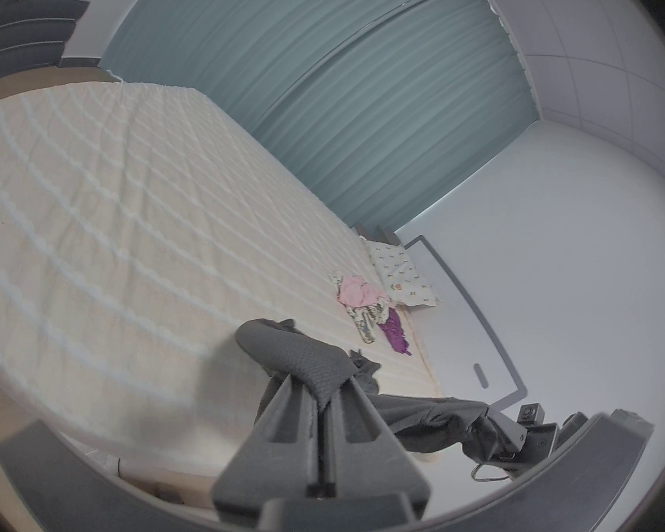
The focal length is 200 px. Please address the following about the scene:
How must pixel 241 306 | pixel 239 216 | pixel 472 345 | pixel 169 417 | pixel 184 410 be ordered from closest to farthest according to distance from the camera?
1. pixel 169 417
2. pixel 184 410
3. pixel 241 306
4. pixel 239 216
5. pixel 472 345

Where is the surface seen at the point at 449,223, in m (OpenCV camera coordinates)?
(1.062, -0.380, 1.679)

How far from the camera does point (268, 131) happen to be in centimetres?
134.6

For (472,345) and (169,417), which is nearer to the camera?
(169,417)

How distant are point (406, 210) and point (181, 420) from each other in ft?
7.20

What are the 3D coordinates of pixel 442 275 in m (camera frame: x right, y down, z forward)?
(0.836, 0.077, 1.438)

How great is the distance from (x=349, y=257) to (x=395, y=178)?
1.09 m

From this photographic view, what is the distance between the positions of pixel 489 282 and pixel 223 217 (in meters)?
1.54

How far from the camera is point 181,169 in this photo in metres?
0.41

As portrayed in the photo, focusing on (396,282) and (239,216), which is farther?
(396,282)

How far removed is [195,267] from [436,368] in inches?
53.12

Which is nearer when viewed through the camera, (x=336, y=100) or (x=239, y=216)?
(x=239, y=216)

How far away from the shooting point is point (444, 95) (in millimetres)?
1266

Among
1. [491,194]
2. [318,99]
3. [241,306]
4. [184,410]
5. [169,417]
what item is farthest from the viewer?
[491,194]

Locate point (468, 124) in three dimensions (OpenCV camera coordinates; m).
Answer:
(1.286, -1.289, 1.431)

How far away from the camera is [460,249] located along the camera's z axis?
4.820 feet

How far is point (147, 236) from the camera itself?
0.858 ft

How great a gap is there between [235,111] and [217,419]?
1.80m

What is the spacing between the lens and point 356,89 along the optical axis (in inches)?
48.13

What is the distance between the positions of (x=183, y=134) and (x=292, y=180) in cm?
74.6

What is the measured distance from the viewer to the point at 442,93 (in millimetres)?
1251

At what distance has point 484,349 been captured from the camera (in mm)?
982

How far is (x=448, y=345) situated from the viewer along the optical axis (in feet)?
3.75
